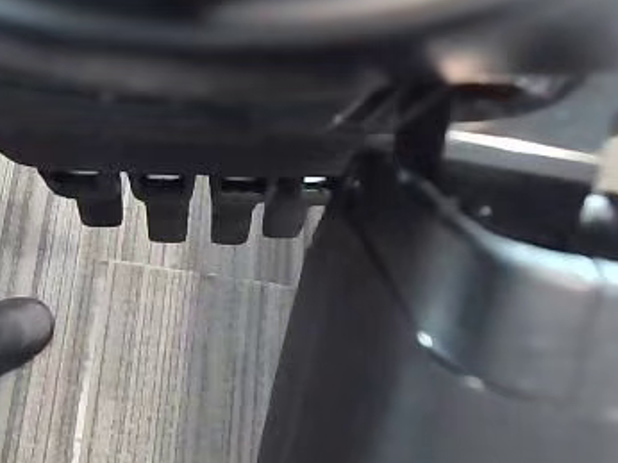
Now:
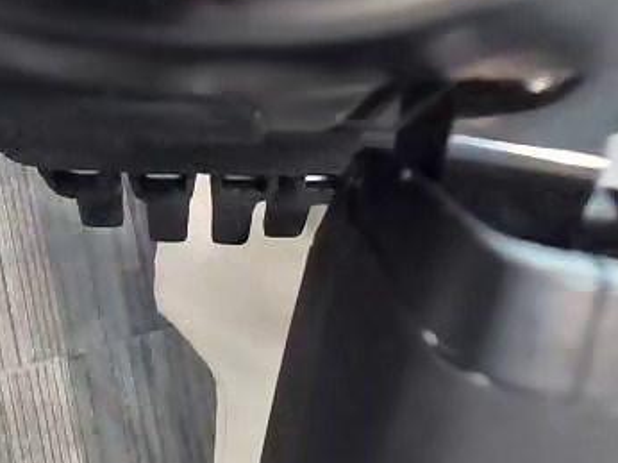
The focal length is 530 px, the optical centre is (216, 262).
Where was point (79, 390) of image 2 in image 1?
[201, 286]
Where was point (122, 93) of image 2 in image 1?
on the gripper
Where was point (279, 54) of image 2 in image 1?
on the gripper
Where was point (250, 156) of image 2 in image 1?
on the gripper
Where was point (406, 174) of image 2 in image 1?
on the gripper
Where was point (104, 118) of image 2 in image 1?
on the gripper
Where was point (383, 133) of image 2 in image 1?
on the gripper
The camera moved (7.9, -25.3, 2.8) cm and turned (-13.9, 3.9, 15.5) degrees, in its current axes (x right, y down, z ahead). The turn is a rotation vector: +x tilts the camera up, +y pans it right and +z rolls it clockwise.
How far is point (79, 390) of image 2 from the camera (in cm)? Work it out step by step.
In image 1: (201, 286)
Lens distortion: small
With the camera's turn undone = (201, 286) rotated by (13.9, -3.9, -15.5) degrees = (154, 166)
Parallax in y = 166 - 390 = -224 px
Pixels from centre = 166 - 262 = -96 px
Depth = (focal length * move down - pixels from centre * move ahead) / parallax = (530 * (-25.3) - (-96) * 2.8) / (-224) = (-13409 - (-268.8)) / (-224) = -13140.2 / (-224) = 58.7 cm
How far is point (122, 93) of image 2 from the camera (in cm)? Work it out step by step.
In image 1: it moves with the camera, so can't triangulate
Estimated depth ~ 5.6 cm
